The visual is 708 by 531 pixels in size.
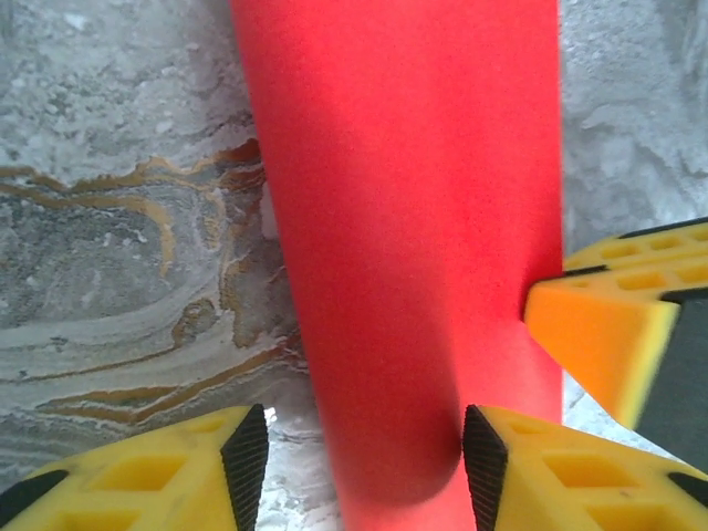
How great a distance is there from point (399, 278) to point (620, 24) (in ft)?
0.44

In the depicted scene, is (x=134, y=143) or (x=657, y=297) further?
(x=657, y=297)

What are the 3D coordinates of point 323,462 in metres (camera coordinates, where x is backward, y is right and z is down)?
(-0.108, -0.009, 0.049)

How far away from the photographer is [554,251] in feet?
0.41

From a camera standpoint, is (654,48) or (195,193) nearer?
(195,193)

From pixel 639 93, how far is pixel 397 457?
164 mm

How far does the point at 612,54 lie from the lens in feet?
0.50

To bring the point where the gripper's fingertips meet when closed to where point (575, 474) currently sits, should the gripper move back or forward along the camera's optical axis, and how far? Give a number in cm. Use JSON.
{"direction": "back", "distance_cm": 2.3}

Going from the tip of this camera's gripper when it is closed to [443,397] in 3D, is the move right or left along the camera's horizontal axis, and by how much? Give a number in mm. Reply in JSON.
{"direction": "right", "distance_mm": 19}

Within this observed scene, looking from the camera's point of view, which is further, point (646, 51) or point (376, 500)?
point (646, 51)

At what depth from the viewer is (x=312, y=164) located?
0.08 meters

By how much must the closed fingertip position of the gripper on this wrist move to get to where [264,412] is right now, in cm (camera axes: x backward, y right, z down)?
(-0.4, -2.2, -0.2)

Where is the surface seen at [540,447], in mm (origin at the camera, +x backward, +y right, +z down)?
(-69, 29, 29)

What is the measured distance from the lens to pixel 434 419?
0.10 meters

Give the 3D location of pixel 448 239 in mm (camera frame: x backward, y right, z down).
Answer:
(-102, 21, -6)

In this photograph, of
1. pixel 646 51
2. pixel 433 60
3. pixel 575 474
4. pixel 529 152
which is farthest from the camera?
pixel 646 51

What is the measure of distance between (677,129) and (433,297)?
0.544ft

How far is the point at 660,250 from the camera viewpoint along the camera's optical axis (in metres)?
0.12

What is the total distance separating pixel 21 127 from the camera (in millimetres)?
66

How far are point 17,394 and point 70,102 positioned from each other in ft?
0.16

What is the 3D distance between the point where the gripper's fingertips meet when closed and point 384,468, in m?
0.02

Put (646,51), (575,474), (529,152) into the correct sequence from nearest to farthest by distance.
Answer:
(575,474), (529,152), (646,51)

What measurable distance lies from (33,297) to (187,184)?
1.22 inches

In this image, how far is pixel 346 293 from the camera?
3.51 inches

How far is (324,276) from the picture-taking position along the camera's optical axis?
88 mm

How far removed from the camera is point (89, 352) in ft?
0.25
